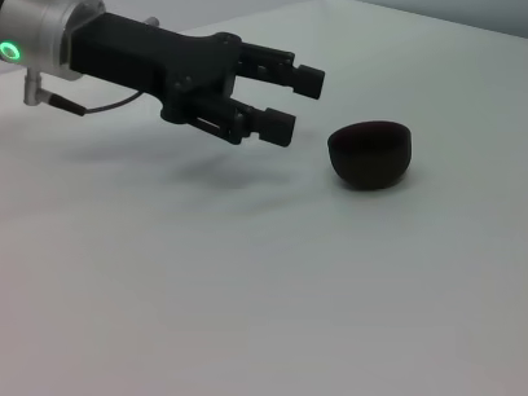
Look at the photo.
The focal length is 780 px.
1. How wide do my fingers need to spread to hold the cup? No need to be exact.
about 5 centimeters
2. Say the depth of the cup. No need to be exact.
about 46 centimeters
